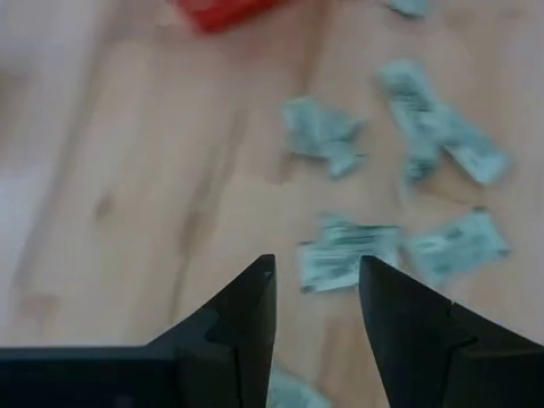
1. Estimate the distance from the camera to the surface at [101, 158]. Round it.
Roughly 0.27 metres
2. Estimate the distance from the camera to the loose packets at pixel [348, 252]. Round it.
Roughly 0.23 metres
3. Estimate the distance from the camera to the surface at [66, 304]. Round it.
Roughly 0.25 metres
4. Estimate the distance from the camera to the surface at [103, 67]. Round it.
Roughly 0.29 metres
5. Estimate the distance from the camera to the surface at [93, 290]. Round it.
Roughly 0.25 metres
